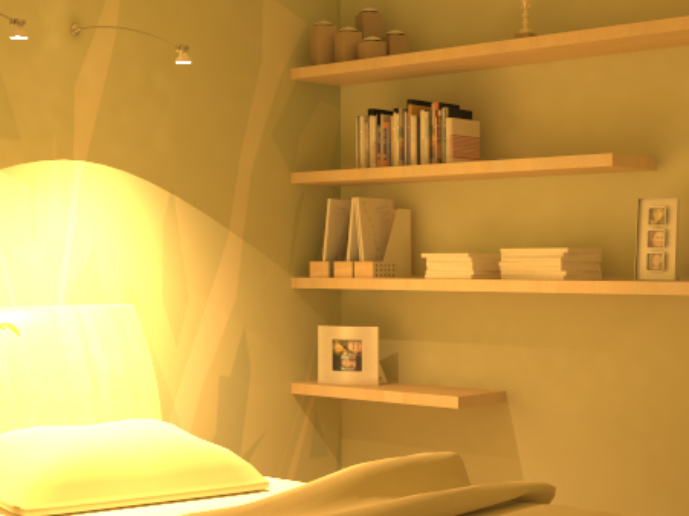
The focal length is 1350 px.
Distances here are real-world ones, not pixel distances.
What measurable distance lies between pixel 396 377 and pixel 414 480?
1.65 meters

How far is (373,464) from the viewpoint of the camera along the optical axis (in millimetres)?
3545

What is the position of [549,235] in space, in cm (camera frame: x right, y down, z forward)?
(71, -8, 483)

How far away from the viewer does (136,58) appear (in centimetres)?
456

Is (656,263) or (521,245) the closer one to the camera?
(656,263)

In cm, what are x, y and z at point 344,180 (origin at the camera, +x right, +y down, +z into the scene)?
(0, -29, 505)

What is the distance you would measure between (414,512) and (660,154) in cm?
194

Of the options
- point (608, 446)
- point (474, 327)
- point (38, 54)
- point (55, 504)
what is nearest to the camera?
point (55, 504)

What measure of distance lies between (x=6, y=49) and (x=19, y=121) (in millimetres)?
227

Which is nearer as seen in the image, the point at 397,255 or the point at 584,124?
the point at 584,124

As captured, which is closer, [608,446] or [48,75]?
[48,75]

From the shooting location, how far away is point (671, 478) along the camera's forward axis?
4.55 meters

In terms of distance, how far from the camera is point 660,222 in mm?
4405

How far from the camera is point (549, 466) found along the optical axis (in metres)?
4.83

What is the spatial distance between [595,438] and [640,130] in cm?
105

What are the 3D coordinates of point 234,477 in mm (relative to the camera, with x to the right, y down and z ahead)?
(-307, 610, 3785)

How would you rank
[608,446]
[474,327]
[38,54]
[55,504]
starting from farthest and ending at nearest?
[474,327] → [608,446] → [38,54] → [55,504]

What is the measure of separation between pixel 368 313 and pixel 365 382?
333mm

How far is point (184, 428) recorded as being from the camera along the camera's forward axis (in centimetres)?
473

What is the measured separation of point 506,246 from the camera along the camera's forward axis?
494cm

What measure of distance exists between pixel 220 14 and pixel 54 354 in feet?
4.85

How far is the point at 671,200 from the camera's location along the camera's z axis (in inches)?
173

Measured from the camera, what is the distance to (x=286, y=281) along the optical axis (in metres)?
5.15
